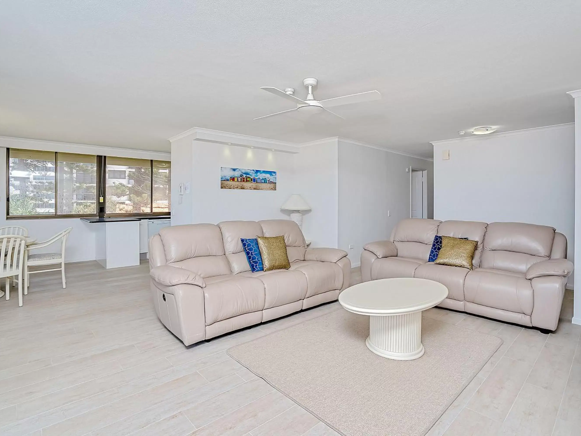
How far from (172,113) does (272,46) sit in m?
2.23

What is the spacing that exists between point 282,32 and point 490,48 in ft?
5.15

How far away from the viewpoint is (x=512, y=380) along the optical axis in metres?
2.25

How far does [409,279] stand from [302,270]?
1.11 meters

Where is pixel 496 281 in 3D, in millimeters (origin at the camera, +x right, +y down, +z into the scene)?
(2086, 641, 3287)

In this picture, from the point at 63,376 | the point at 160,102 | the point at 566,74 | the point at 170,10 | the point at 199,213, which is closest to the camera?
the point at 170,10

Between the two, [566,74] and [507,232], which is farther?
[507,232]

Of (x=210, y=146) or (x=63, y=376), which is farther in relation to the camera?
(x=210, y=146)

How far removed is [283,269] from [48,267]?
485 centimetres

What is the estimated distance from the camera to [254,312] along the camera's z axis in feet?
10.2

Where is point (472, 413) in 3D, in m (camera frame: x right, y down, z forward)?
(1.07, 1.15, 1.91)

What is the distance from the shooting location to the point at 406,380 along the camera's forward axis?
2225 mm

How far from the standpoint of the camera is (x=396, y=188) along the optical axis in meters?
7.24

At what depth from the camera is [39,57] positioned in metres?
2.52

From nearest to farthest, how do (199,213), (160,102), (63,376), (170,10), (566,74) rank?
(170,10) < (63,376) < (566,74) < (160,102) < (199,213)

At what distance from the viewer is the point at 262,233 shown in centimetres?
401

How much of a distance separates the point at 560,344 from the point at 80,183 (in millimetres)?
7854

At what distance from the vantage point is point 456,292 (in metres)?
3.54

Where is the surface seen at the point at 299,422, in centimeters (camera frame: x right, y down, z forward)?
(5, 116, 183)

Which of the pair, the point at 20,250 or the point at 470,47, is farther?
the point at 20,250

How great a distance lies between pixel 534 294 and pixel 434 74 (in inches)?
88.4

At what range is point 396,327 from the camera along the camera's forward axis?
99.1 inches

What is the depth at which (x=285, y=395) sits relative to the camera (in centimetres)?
207
